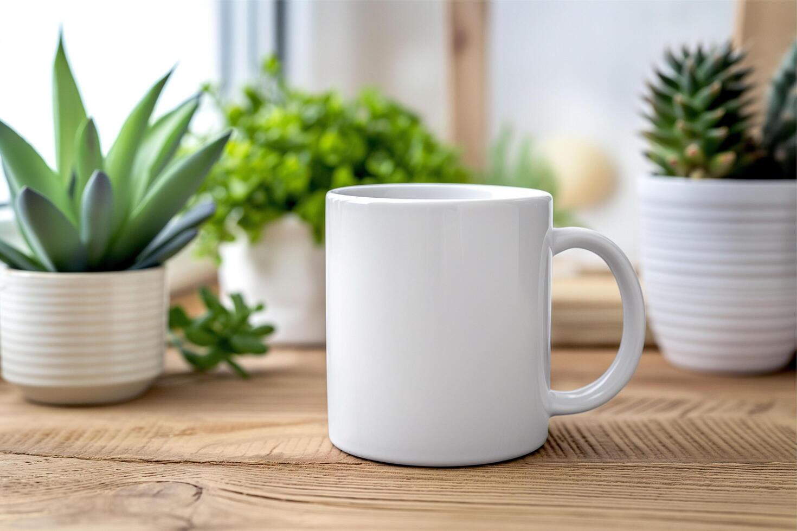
**Depth of the green succulent leaf at 129,151 from the viewer?**
51.2 cm

**Report the point-to-point distance between the white ceramic mug at 452,322 and the mug handle at 629,324.**
6.9 cm

**Any idea how far the spot at 779,227 is from the green succulent leaf at 129,151?**
28.3 cm

